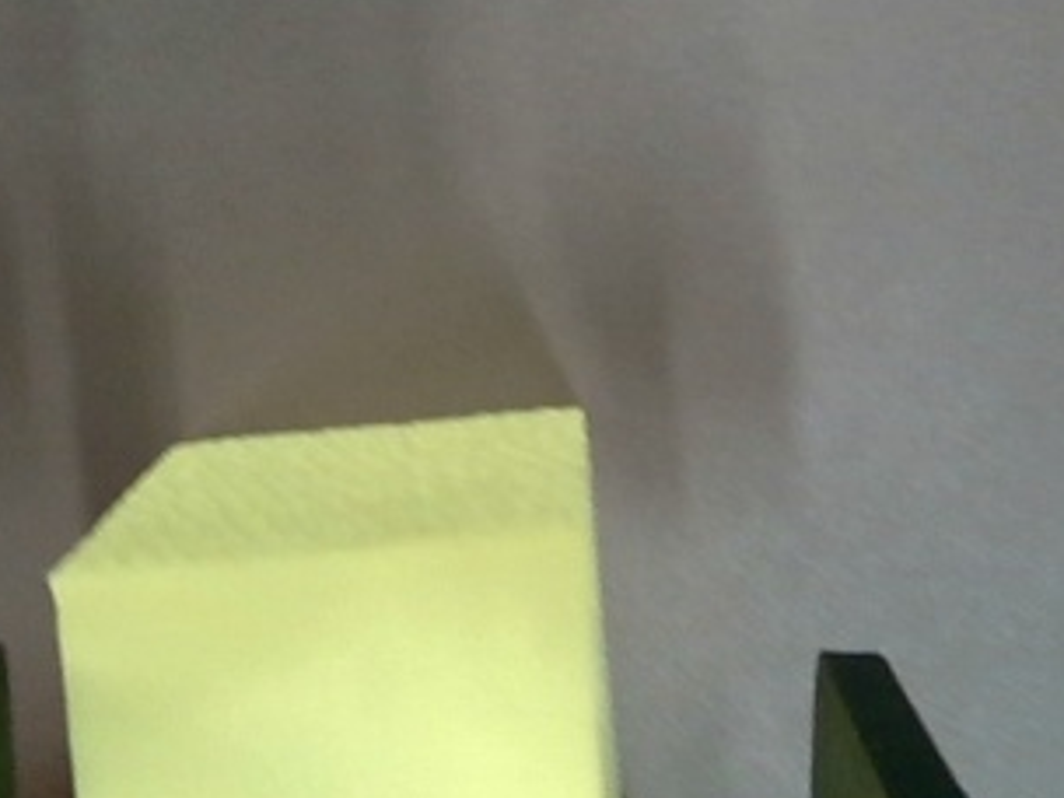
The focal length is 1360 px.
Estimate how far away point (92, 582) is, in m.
0.134
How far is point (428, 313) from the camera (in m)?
0.199
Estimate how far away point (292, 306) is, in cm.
19.9
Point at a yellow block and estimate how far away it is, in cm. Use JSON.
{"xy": [327, 635], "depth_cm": 13.3}
